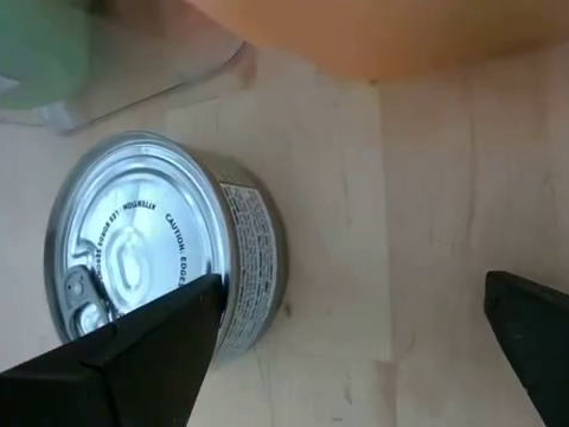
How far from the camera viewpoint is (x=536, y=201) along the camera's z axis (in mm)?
95

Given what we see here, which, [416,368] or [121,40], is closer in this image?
[416,368]

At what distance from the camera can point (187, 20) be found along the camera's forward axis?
0.15 metres

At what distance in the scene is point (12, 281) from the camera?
7.99 inches

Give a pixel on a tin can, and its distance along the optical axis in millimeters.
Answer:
(160, 256), 117 millimeters

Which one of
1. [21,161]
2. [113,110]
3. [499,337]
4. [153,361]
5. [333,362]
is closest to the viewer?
[153,361]

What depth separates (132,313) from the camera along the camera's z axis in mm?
81

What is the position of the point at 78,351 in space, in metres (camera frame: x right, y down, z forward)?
(-0.034, 0.023, 0.066)

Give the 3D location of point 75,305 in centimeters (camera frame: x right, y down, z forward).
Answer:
(-7.0, 3.1, 13.5)

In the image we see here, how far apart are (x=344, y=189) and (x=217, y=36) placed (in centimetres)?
7.9

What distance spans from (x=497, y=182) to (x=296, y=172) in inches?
2.40

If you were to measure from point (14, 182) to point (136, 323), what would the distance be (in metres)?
0.17

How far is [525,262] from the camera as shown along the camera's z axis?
0.10 m

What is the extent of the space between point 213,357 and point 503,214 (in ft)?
0.30

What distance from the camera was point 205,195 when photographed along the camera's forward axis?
110mm

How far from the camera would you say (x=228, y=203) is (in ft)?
0.37

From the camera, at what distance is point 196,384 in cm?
9.1

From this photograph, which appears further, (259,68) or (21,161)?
(21,161)
